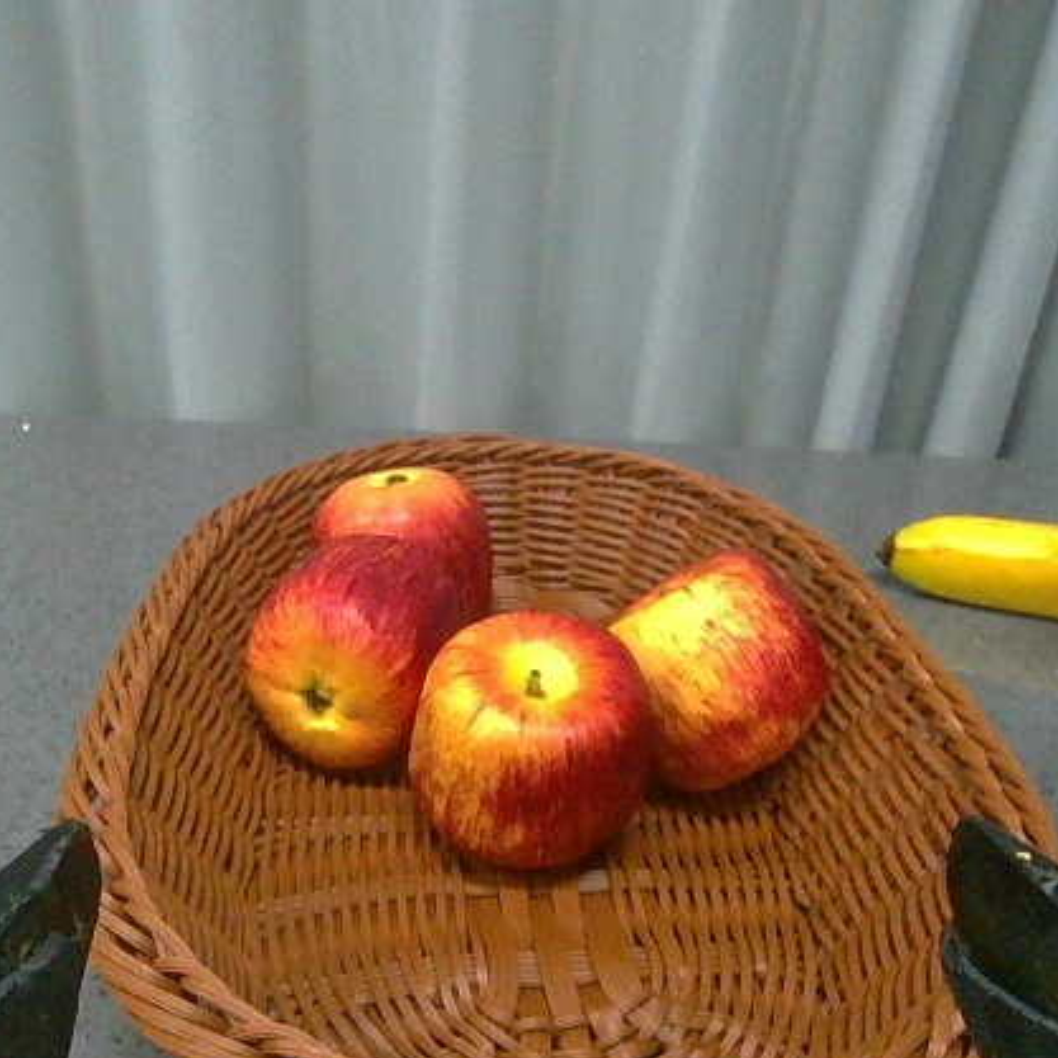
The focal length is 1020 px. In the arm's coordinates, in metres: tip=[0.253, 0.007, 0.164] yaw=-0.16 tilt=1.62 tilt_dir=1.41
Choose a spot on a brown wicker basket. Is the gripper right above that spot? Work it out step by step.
Brown wicker basket: pixel (214, 1013)
Going straight down, the gripper lands: below the image
Error right in the image ≈ -0.042 m
Error up in the image ≈ 0.050 m
Image right, in the arm's axes = (cos(yaw), sin(yaw)) = (cos(-0.16), sin(-0.16)) = (0.987, -0.159)
Image up, in the arm's axes = (-sin(yaw), cos(yaw)) = (0.159, 0.987)
Move = error right × image right + error up × image up = -0.042 × (0.987, -0.159) + 0.050 × (0.159, 0.987) = (-0.034, 0.056) m
New position = tip + move = (0.253, 0.007) + (-0.034, 0.056) = (0.219, 0.063) m
Distance to move = √((-0.034)² + 0.056²) = 0.066 m
Lined up (within 0.02 m)? 0.066 ≥ 0.02, so no
